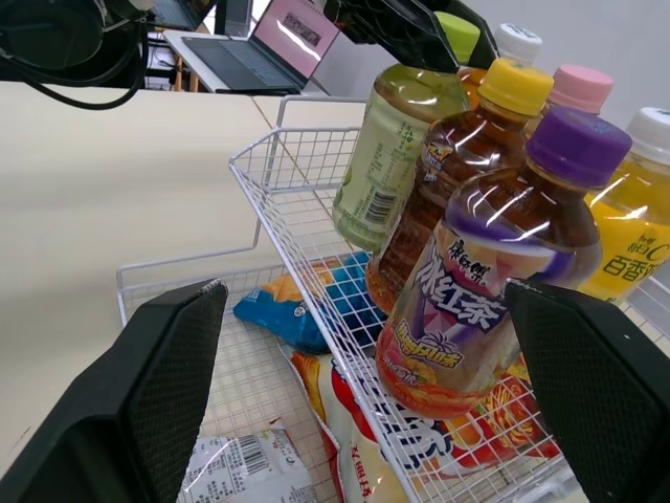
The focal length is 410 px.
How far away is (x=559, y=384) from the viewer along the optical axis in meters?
0.08

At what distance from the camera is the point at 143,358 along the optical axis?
0.06m

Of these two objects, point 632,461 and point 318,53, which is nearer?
point 632,461

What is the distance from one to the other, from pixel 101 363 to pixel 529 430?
24.4cm

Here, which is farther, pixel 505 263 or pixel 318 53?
pixel 318 53

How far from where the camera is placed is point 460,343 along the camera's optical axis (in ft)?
0.58

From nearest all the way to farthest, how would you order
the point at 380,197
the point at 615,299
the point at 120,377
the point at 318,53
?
the point at 120,377 → the point at 615,299 → the point at 380,197 → the point at 318,53

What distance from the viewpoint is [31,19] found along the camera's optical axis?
22.7 cm

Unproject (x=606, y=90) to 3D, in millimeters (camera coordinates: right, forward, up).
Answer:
(137, 206, 82)

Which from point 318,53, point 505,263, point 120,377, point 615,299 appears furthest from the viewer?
point 318,53

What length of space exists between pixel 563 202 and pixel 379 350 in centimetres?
11.6

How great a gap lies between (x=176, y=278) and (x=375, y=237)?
22.4cm

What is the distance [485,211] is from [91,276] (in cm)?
37.0

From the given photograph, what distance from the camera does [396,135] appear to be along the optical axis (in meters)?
0.24

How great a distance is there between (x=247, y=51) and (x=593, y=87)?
3.899ft

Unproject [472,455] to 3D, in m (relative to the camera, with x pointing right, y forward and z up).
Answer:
(0.081, 0.245, -0.122)

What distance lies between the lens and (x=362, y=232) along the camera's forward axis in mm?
288

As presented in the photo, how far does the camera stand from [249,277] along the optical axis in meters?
0.43

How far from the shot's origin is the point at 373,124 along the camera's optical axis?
0.26 m

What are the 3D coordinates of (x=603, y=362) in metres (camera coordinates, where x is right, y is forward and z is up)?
(0.044, 0.067, -0.018)

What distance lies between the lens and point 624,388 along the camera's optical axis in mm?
62

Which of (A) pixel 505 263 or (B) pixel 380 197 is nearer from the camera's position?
(A) pixel 505 263

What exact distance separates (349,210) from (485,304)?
0.15 meters
